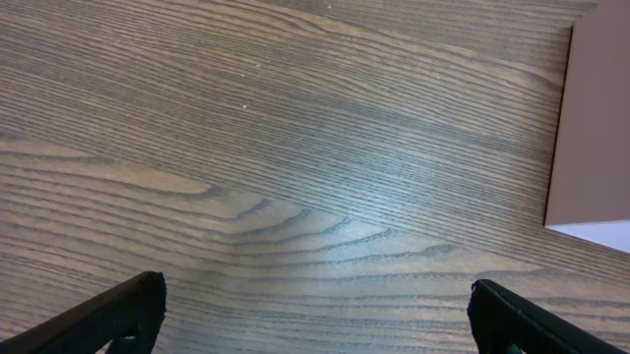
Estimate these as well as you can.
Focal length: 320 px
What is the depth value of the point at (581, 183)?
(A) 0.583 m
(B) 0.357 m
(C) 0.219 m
C
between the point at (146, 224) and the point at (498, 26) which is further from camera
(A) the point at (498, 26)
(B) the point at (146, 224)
A
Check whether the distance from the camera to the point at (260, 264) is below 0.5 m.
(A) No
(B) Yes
B
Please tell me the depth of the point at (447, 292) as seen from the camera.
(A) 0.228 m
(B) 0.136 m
A
